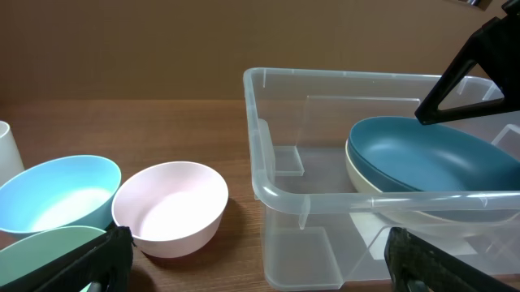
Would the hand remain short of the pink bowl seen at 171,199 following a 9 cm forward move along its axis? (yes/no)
yes

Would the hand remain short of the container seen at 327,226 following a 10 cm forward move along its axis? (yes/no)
no

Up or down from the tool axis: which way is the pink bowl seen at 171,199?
down

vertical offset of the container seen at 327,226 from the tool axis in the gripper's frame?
down 6.2 cm

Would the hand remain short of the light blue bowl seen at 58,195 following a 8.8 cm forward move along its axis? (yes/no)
yes

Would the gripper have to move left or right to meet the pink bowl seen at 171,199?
left

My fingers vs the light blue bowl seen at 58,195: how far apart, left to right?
left 25.2 cm

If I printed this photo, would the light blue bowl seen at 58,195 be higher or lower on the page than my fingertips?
higher

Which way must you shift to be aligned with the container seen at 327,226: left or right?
right

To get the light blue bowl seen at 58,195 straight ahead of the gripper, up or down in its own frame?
down

